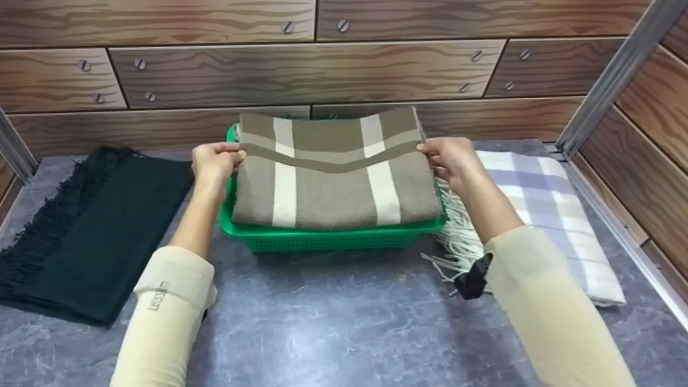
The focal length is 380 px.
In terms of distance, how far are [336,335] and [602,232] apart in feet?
1.786

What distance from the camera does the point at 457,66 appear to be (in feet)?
2.490

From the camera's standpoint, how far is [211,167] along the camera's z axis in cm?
46.3

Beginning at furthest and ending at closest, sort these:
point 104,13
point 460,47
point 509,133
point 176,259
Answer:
point 509,133
point 460,47
point 104,13
point 176,259

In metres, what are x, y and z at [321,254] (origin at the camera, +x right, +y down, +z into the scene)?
(-0.039, 0.106, 0.652)

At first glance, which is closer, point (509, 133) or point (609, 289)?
point (609, 289)

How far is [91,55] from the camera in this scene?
1.990 ft

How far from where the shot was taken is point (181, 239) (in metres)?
0.389

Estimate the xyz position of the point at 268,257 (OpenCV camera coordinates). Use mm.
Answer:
(-129, 109, 634)

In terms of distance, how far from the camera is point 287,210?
20.79 inches

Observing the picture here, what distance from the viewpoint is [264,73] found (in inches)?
27.60

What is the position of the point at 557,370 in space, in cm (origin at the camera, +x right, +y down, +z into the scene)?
(19.6, 16.5, 37.4)

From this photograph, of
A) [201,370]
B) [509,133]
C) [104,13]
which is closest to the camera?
[201,370]

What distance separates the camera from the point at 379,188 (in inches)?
22.08

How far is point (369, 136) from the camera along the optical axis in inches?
24.78

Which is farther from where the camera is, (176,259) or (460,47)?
(460,47)

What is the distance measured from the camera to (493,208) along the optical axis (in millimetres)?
474

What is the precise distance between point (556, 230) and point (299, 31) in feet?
1.829

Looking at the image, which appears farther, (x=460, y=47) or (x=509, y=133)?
(x=509, y=133)

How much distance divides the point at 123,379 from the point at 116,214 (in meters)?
0.421

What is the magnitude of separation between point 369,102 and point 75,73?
0.546m

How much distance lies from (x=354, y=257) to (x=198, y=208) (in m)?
0.312

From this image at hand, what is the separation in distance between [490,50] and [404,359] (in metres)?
0.568
